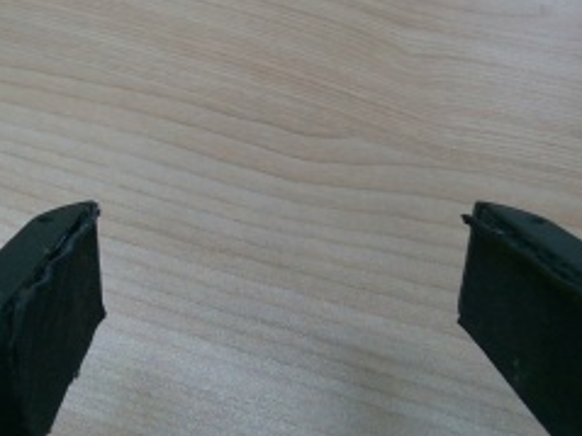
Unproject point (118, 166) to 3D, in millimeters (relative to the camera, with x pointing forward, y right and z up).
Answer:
(155, -53, 15)

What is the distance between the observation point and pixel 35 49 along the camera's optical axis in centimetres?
17.7

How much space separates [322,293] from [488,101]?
0.315ft

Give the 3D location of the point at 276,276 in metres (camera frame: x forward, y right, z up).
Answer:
(0.143, -0.004, -0.016)

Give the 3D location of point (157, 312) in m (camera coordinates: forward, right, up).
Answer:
(0.133, -0.034, -0.024)

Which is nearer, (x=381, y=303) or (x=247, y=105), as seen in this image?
(x=381, y=303)

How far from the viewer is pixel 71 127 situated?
0.528ft

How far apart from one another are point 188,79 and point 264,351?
0.097m

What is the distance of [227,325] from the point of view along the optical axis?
0.441ft

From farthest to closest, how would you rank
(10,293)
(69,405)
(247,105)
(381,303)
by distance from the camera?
(247,105), (381,303), (69,405), (10,293)

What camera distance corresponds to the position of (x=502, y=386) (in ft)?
0.444

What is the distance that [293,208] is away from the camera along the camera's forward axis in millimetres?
155

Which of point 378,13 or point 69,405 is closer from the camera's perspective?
point 69,405

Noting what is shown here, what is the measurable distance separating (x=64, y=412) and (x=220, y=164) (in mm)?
80

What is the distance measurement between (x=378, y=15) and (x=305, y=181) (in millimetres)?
87

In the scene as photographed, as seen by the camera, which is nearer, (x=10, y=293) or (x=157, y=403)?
(x=10, y=293)

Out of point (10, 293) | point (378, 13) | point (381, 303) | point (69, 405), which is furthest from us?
point (378, 13)

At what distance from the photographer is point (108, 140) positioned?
0.525ft

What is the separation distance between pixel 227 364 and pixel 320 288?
1.24 inches

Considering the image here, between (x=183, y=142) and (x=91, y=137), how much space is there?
0.029m

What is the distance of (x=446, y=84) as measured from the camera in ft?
0.624

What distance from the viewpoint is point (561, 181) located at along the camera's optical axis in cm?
17.2

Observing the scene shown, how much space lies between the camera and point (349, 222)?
15.5 centimetres
